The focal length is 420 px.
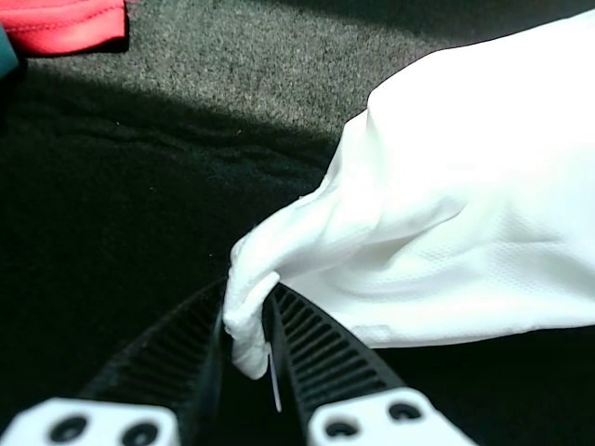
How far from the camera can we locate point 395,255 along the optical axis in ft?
0.476

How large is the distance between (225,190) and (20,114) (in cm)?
9.5

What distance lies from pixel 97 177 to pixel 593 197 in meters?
0.191

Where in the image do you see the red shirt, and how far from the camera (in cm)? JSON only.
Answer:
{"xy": [64, 23], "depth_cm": 18.6}

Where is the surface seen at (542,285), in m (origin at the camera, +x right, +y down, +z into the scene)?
(0.090, 0.024, 0.149)

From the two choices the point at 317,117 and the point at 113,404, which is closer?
the point at 113,404

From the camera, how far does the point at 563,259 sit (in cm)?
14.7

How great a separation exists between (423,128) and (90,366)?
6.16 inches

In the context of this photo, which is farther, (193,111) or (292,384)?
(193,111)

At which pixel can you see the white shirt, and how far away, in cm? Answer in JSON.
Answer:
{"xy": [446, 214], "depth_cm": 14.7}

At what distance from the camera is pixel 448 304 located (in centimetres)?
14.7

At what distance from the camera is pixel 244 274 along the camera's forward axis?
0.124 m

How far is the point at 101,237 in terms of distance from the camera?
17.6 cm

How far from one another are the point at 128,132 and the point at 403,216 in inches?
4.77

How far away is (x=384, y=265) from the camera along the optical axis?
14.4 centimetres

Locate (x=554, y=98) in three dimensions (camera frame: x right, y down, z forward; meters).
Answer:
(0.099, -0.044, 0.158)

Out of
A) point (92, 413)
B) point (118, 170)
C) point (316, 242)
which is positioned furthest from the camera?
point (118, 170)

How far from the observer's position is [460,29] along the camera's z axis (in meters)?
0.194

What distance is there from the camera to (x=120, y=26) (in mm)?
189
